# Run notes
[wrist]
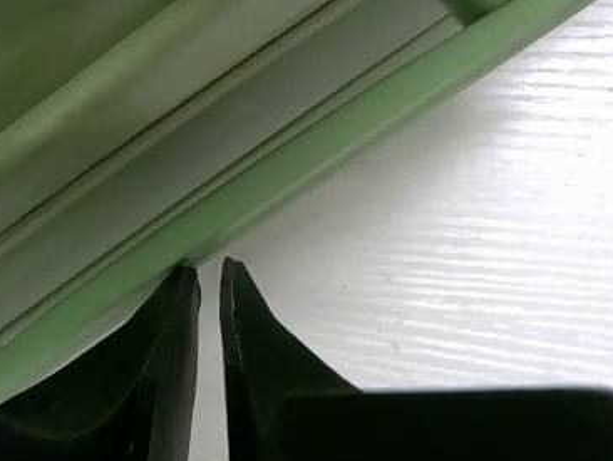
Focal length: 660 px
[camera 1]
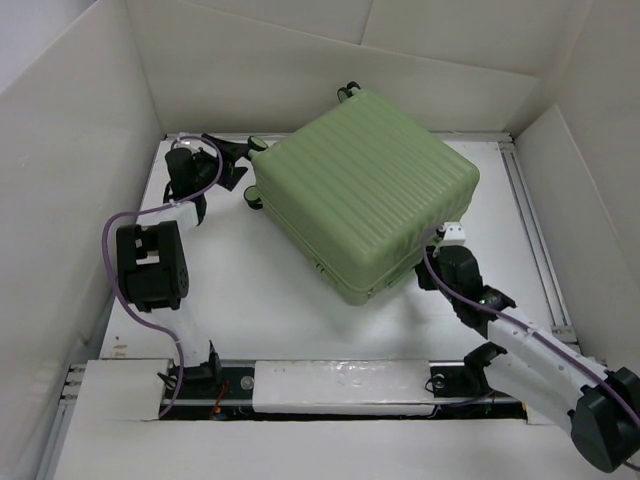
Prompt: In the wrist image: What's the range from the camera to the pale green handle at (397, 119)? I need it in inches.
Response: 5.4

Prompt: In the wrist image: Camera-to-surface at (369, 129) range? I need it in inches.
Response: 5.4

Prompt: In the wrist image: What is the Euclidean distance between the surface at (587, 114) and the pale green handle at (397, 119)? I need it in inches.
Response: 4.2

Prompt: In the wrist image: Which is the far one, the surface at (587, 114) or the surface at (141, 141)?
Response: surface at (587, 114)

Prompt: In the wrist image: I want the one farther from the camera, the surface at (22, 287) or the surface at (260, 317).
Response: surface at (22, 287)

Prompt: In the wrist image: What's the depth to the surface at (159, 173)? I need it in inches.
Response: 5.3

